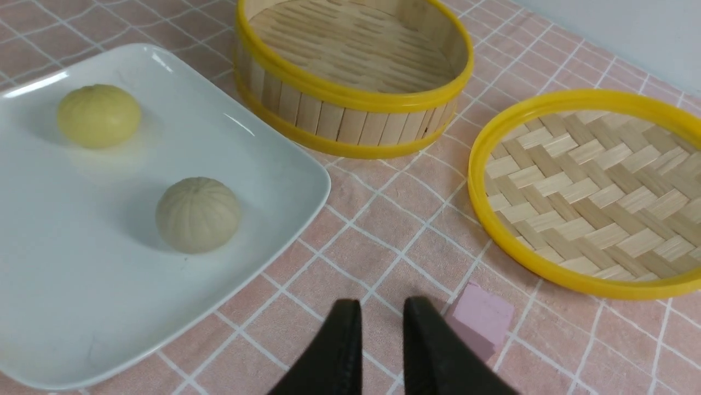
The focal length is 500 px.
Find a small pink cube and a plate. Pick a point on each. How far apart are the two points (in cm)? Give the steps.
Small pink cube: at (480, 313), depth ≈ 31.6 cm
Plate: at (105, 294), depth ≈ 30.6 cm
Gap in the image plane ≈ 23.3 cm
Depth gap = 31.6 - 30.6 = 1.0 cm
Total distance = √(gap in the image plane² + depth gap²) = √(23.3² + 1.0²) = 23.3 cm
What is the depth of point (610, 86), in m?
0.618
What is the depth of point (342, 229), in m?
0.382
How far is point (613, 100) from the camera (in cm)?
47.8
